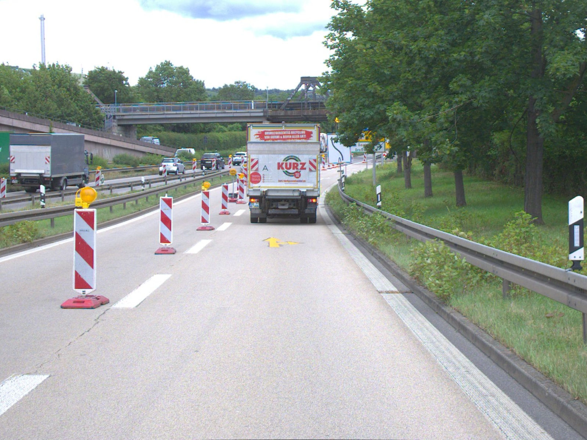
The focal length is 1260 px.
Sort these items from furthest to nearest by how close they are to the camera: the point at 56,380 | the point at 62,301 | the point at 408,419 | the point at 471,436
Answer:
the point at 62,301, the point at 56,380, the point at 408,419, the point at 471,436

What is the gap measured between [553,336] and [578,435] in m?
3.41

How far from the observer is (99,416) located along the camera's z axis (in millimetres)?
8696

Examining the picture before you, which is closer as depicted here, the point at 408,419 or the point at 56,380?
the point at 408,419

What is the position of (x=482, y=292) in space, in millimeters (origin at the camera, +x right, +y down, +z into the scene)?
(2377, 897, 15759)

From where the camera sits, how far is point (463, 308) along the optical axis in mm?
14745

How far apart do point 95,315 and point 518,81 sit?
52.7 feet

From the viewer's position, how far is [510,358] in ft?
36.0

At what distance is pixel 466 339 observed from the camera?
43.3 ft

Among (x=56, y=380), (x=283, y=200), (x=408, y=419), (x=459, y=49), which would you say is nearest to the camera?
(x=408, y=419)

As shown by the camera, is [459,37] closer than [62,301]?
No

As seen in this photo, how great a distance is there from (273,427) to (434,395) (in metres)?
1.79

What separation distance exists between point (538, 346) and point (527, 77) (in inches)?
737

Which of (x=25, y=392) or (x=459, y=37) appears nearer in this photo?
(x=25, y=392)

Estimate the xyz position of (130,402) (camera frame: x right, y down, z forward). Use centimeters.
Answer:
(-120, 134, 926)

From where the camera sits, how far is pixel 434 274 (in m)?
18.3

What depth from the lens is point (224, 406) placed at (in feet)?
30.0

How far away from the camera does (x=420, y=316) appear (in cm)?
1544

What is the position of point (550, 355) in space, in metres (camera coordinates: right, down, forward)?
(2.13, 1.11, 10.41)

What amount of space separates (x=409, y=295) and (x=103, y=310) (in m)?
4.71

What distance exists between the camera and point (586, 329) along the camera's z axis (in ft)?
38.8

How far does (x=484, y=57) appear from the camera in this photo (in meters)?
29.1

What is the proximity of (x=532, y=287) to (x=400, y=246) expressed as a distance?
45.0 ft
